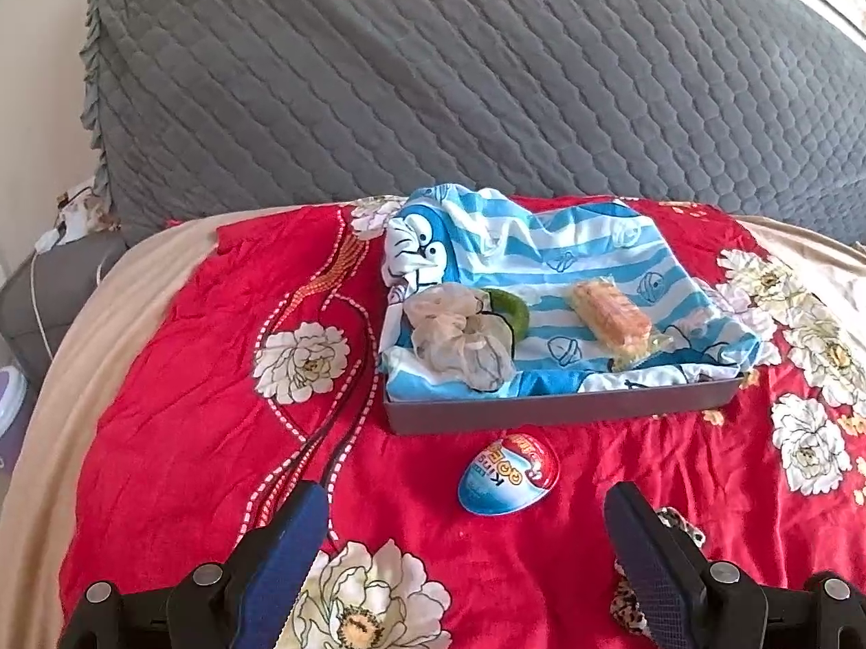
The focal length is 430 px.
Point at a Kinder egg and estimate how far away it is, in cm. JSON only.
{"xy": [509, 470], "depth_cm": 26.0}
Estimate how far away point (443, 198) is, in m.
0.40
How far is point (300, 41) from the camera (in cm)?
44.5
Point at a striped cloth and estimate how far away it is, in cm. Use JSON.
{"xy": [546, 252], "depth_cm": 43.5}
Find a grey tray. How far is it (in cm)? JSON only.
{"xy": [566, 407], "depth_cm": 31.1}
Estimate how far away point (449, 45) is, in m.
0.49
